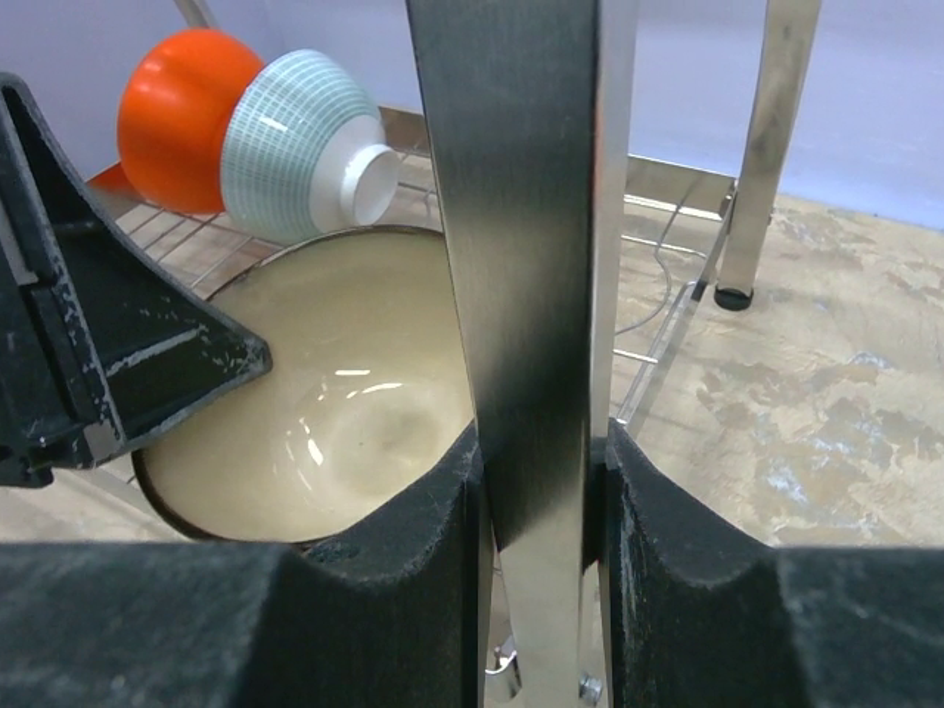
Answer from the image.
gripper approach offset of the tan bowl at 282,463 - 3.7 cm
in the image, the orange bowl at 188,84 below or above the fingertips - above
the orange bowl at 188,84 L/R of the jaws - left
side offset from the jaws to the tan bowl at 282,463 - left 9.8 cm
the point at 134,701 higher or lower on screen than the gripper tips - lower
